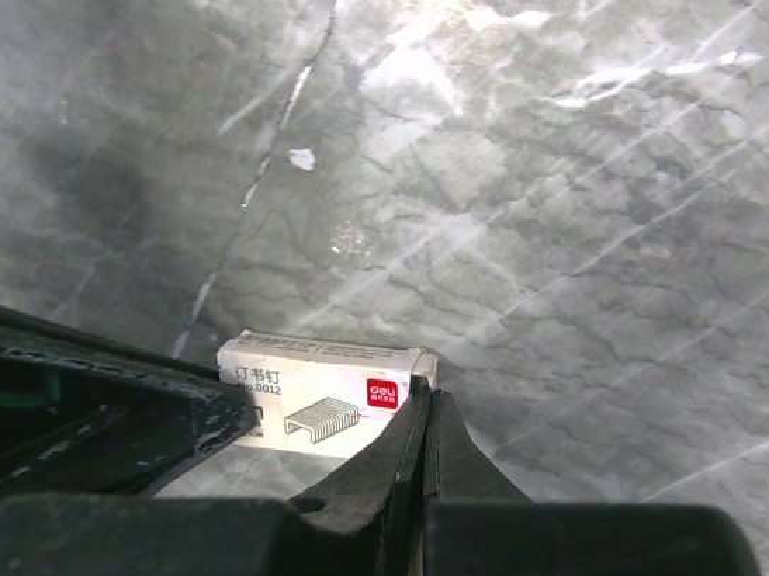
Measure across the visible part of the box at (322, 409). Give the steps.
True size ≈ 3.2 cm
Edges: (318, 454), (329, 343)
Size in pixels = √((329 − 318)² + (454 − 343)²) = 112 px
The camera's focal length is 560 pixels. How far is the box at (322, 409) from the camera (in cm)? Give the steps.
Distance from the camera = focal length × true size ÷ size in pixels = 560 × 3.2 ÷ 112 = 16.0 cm
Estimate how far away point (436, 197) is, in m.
0.144
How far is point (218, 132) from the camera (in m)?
0.145
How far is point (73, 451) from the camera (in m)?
0.122
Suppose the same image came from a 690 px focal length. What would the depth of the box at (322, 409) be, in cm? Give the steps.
Distance from the camera = focal length × true size ÷ size in pixels = 690 × 3.2 ÷ 112 = 19.7 cm
